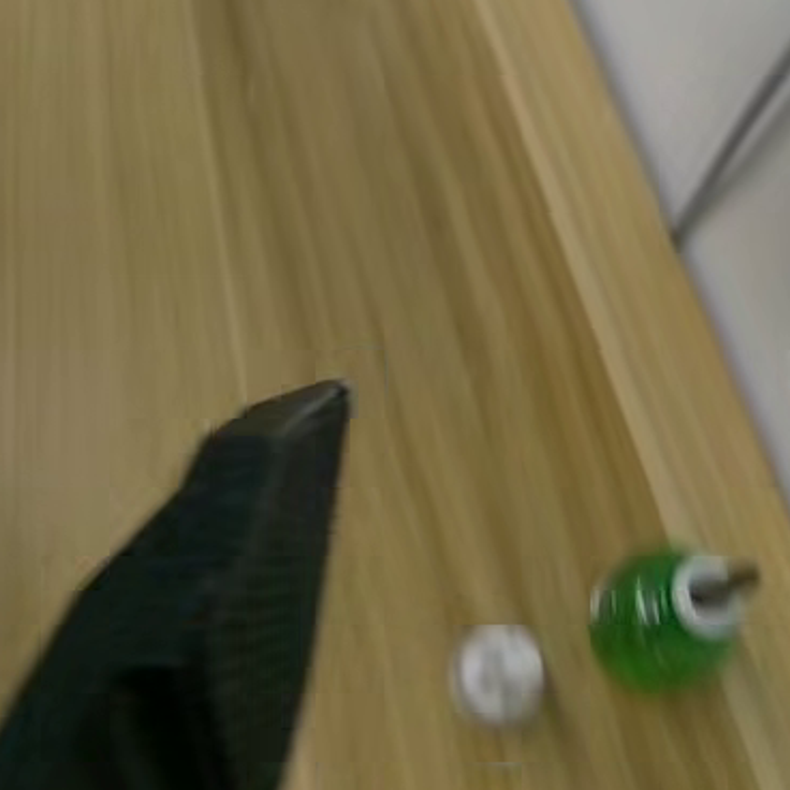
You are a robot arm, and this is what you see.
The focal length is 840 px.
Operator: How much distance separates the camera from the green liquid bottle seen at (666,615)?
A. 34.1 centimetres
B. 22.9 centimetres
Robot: B.
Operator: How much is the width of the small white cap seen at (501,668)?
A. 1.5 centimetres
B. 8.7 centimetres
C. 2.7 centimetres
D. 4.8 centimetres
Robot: C.
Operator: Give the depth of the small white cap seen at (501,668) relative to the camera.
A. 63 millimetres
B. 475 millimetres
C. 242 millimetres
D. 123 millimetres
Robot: C.
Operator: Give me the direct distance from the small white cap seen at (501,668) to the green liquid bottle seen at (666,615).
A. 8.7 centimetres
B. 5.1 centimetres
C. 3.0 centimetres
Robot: B.
